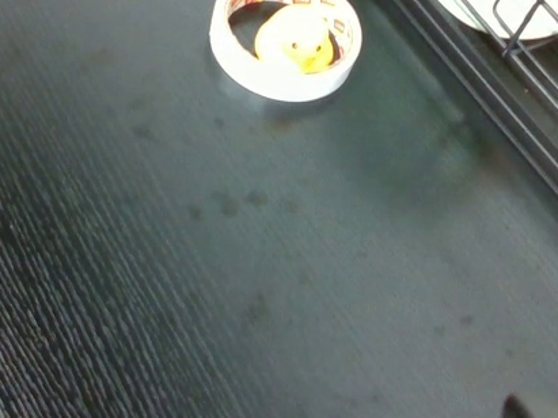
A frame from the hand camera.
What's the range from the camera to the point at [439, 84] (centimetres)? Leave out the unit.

54.8

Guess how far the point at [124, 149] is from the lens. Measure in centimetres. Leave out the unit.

45.6

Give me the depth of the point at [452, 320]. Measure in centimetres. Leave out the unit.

45.4

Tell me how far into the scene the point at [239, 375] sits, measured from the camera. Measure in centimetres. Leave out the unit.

40.2

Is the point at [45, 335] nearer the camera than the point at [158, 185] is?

yes

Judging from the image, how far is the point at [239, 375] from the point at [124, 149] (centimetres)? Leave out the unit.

14.4

